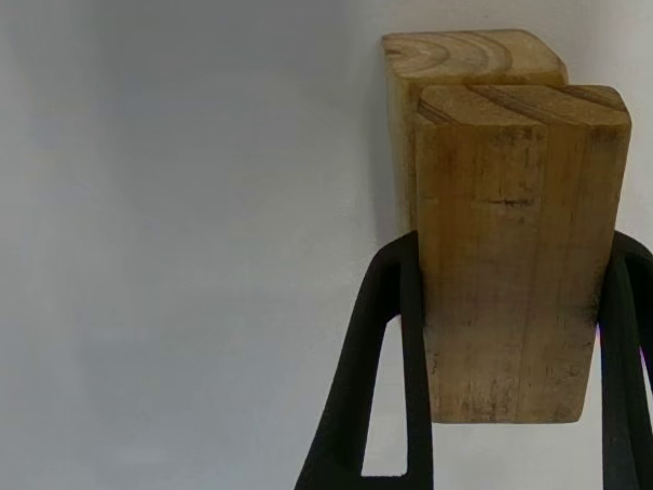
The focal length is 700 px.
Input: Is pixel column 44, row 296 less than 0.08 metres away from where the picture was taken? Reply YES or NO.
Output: NO.
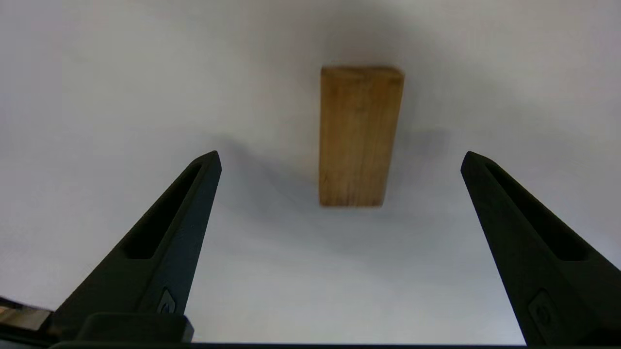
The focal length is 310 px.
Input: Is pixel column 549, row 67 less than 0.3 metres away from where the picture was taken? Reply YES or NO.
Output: YES.
